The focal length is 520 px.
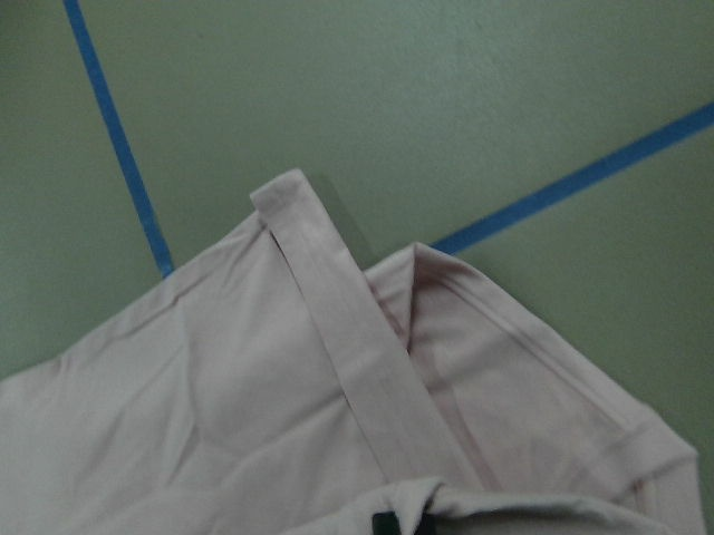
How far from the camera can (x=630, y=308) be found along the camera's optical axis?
0.228 meters

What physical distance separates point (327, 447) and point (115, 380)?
0.398 ft

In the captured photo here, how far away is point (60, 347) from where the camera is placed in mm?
287

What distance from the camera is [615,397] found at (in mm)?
218

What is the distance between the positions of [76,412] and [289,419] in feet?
0.392

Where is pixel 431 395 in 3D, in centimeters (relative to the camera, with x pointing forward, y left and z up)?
(23.7, -3.3, -5.9)

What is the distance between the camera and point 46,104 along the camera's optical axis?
1.061 feet

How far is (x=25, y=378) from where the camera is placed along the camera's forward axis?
0.287m

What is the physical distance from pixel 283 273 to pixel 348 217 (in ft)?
0.143

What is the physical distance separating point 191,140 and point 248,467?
0.592ft

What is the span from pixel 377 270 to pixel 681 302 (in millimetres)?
135

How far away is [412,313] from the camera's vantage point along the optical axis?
0.811 feet

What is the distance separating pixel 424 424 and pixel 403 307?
5.4cm

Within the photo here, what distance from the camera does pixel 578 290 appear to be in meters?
0.234

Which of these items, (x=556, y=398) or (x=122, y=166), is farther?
(x=122, y=166)

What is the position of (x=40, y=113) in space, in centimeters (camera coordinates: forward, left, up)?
(32.3, 20.0, 9.6)

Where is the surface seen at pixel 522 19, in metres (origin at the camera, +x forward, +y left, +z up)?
(0.265, -0.084, 0.127)

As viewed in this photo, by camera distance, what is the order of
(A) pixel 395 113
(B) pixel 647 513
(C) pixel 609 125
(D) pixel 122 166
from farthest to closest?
(D) pixel 122 166 > (A) pixel 395 113 > (C) pixel 609 125 > (B) pixel 647 513

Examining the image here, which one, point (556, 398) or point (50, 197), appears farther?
point (50, 197)

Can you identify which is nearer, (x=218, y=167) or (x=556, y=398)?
(x=556, y=398)

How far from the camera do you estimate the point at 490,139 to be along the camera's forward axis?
0.845ft

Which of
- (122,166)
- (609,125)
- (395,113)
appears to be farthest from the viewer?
(122,166)

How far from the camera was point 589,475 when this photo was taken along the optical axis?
8.45 inches
